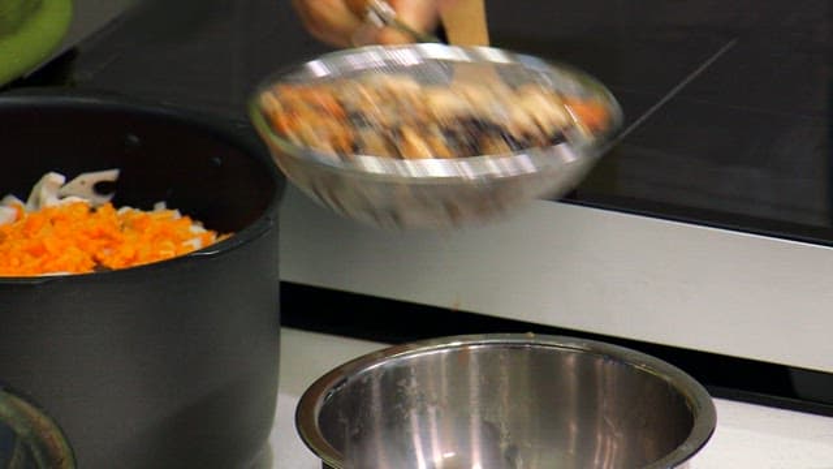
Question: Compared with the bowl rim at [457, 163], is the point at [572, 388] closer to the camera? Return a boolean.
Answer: false

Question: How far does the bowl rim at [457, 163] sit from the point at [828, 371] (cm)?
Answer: 44.7 centimetres

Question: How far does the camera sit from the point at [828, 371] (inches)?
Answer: 76.6 inches

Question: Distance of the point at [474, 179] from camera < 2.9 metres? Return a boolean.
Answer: true

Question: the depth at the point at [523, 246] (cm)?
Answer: 196.0 centimetres

